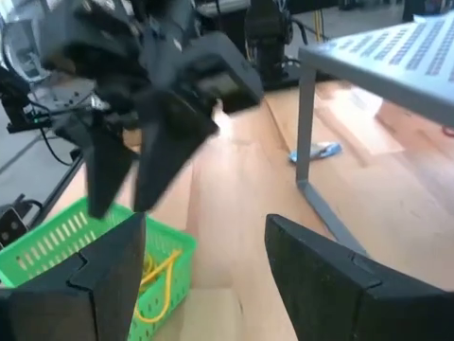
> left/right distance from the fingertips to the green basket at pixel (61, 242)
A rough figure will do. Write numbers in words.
left: thirteen centimetres
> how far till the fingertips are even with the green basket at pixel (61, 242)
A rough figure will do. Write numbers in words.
seventeen centimetres
